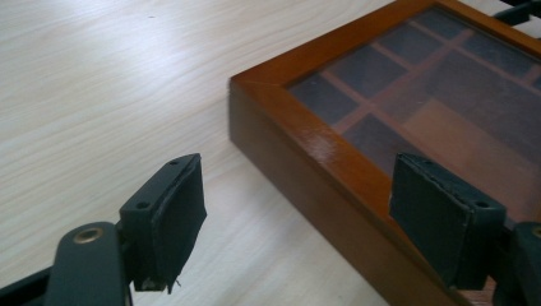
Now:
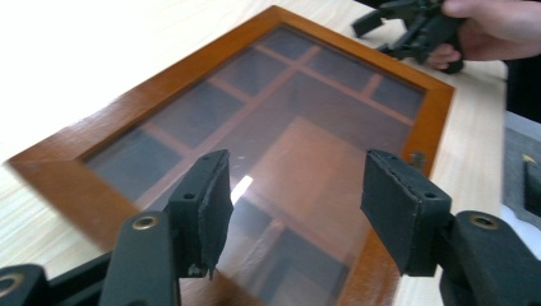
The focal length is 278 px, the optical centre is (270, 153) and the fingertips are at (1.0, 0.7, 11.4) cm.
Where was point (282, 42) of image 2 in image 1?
[435, 22]
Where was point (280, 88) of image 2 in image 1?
[437, 63]
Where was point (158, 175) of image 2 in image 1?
[341, 114]
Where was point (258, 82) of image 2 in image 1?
[416, 54]
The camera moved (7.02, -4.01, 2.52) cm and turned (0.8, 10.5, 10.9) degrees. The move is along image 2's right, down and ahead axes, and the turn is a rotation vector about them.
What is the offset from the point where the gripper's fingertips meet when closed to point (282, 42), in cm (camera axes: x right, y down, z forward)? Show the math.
Same point in image 1: (435, 22)
Lens distortion: small
With the camera's turn undone = (435, 22) rotated by (-0.8, -10.5, -10.9) degrees = (348, 15)
Shift in x = 348 − 282 = 66 px
Pixels from centre = 348 − 270 = 78 px
Depth = (focal length × move right − pixels from centre × move ahead) ÷ shift = (278 × 7.02 − 78 × 2.52) ÷ 66 = (1951.56 − 196.56) ÷ 66 = 1755 ÷ 66 = 26.6 cm
Right of the camera = (x − centre x) × depth ÷ focal length = (282 − 270) × 26.6 ÷ 278 = 1.1 cm
Down from the camera = (y − centre y) × depth ÷ focal length = (42 − 153) × 26.6 ÷ 278 = -10.6 cm
From the fingertips = (right, down, depth) − fingertips = (1.1, -10.6, 26.6) − (1.0, 0.7, 11.4) = (0.1, -11.3, 15.2) cm
Would closing now pinch that exact spot? no
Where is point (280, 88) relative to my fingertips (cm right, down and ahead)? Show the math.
Same point in image 1: (437, 63)
Lens distortion: small
With the camera's turn undone = (437, 63) rotated by (-0.8, -10.5, -10.9) degrees = (356, 51)
Shift in x = 356 − 280 = 76 px
Pixels from centre = 356 − 270 = 86 px
Depth = (focal length × move right − pixels from centre × move ahead) ÷ shift = (278 × 7.02 − 86 × 2.52) ÷ 76 = (1951.56 − 216.72) ÷ 76 = 1734.84 ÷ 76 = 22.8 cm
Right of the camera = (x − centre x) × depth ÷ focal length = (280 − 270) × 22.8 ÷ 278 = 0.8 cm
Down from the camera = (y − centre y) × depth ÷ focal length = (88 − 153) × 22.8 ÷ 278 = -5.3 cm
From the fingertips = (right, down, depth) − fingertips = (0.8, -5.3, 22.8) − (1.0, 0.7, 11.4) = (-0.2, -6.0, 11.4) cm
Would closing now pinch that exact spot? no
